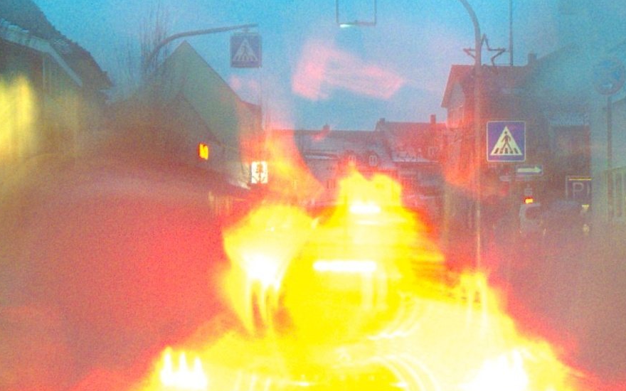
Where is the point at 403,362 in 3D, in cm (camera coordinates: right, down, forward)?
(33, 58, 420)

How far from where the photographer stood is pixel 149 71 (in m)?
28.9

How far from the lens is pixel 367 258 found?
15.3 ft

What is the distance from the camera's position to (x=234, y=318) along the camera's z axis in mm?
4464

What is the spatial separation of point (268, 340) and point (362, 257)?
0.58 meters

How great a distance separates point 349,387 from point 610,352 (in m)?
8.44

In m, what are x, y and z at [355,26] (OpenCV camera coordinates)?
(0.82, -3.12, 22.35)

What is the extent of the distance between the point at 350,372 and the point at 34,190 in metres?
32.1

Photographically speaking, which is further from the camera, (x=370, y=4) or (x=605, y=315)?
(x=370, y=4)

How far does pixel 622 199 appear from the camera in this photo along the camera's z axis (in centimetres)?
2711

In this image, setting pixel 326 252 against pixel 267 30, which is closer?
pixel 326 252

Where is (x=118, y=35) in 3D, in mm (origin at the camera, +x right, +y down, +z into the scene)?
(-4780, -3767, 28694)

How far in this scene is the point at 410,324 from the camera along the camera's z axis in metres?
4.35

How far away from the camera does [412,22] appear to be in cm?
2234

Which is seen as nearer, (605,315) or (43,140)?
(605,315)

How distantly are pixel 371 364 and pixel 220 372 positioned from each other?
575 millimetres

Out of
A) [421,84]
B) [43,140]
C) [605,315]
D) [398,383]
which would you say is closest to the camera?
[398,383]

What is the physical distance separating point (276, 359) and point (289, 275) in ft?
1.69

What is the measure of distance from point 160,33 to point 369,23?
12622 mm

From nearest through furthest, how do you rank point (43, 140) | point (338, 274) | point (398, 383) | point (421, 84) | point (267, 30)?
point (398, 383)
point (338, 274)
point (421, 84)
point (267, 30)
point (43, 140)

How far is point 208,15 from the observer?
2880 centimetres

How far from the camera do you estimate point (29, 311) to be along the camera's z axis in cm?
1872

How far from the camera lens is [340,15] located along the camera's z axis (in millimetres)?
22383
